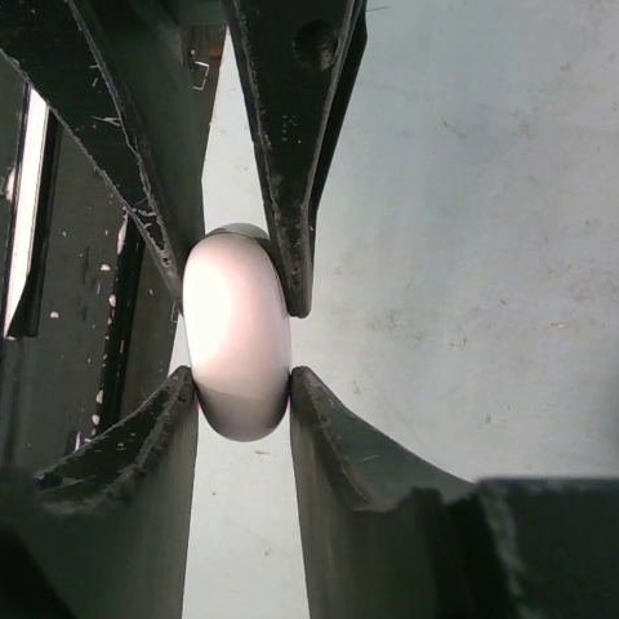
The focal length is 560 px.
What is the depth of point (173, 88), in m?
0.135
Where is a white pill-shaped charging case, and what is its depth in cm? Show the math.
Position in the image: (234, 299)
Edge pixels: (224, 227), (252, 440)
Span in pixels = sqrt((252 - 224)^2 + (440 - 227)^2) = 215 px
Real span ≈ 5.3 cm
Distance = focal length * real span / span in pixels = 560 * 5.3 / 215 = 13.8 cm
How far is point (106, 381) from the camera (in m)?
0.301
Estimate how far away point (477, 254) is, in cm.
27.0
